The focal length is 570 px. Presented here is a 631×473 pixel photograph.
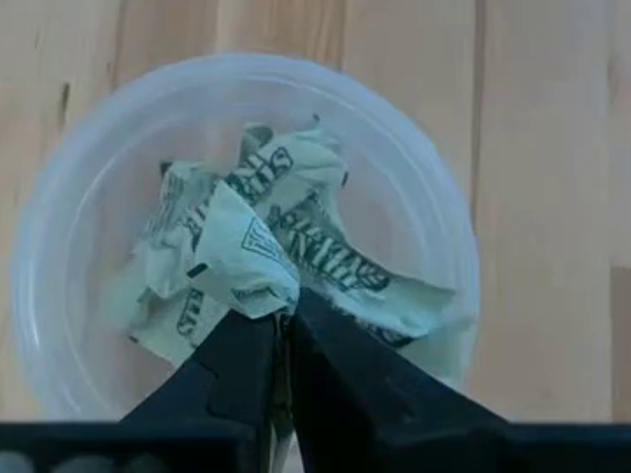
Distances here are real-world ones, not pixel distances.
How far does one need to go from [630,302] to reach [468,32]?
0.101 meters

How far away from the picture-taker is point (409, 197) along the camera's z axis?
14.0 cm

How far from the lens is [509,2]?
0.665 ft

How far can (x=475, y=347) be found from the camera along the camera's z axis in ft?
0.608

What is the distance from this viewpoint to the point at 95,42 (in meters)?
0.188

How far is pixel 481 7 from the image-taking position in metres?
0.202

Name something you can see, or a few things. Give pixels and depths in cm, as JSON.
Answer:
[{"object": "cup", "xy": [79, 211], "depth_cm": 13.8}]

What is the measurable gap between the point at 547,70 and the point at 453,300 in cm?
10.9

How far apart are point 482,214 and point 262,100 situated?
0.087 metres

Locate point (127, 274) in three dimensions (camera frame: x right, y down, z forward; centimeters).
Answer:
(-5.4, 1.1, 15.7)

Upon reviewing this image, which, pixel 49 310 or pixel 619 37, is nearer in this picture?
pixel 49 310

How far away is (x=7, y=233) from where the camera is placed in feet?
0.577

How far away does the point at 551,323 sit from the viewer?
0.189 m

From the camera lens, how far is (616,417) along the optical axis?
0.186 meters

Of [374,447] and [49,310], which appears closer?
[374,447]

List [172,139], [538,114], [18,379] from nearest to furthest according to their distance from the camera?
[172,139], [18,379], [538,114]

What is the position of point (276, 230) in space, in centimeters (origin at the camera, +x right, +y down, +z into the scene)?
(-1.0, -0.2, 14.0)

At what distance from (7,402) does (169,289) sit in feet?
0.238
